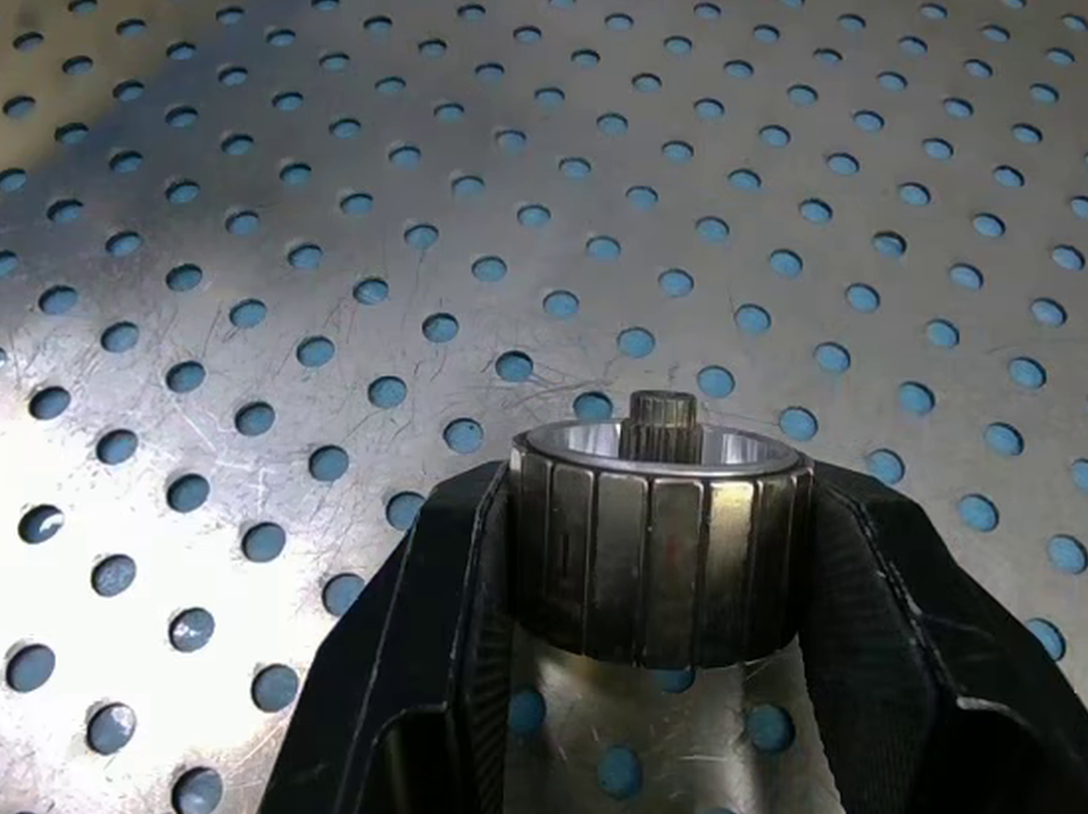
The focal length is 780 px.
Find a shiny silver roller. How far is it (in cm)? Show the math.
Position in the image: (660, 521)
Endpoints: (516, 530), (807, 530)
Apparent span = 807 - 516 = 291 px
Physical span ≈ 3.3 cm
Distance = focal length · physical span / apparent span = 780 · 3.3 / 291 = 8.8 cm
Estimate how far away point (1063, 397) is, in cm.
14.2
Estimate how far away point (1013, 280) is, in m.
0.156
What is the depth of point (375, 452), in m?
0.130
